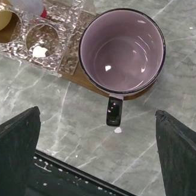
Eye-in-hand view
Q1. If I drew a straight line from the empty glossy purple mug at 122,52 to the spot at pixel 82,98, how long would it be?
A1. They're about 9.1 cm apart.

Q2. How much deeper does the empty glossy purple mug at 122,52 sit in the image than the spot at pixel 1,178?
A2. 23.8 cm farther.

Q3. Could you estimate how far the spot at pixel 46,159 is from the camera?
A3. Close to 37.8 cm.

Q4. Tell me by how much the spot at pixel 5,62 is farther from the camera than the spot at pixel 98,77.
A4. The gap is 5.2 cm.

Q5. Estimate the distance between the camera and the spot at pixel 82,98.
A5. It's 37.7 cm away.

Q6. The spot at pixel 169,104 — depth?
A6. Its depth is about 36.7 cm.

Q7. what depth is the spot at pixel 152,127 at
A7. The depth is 36.8 cm.

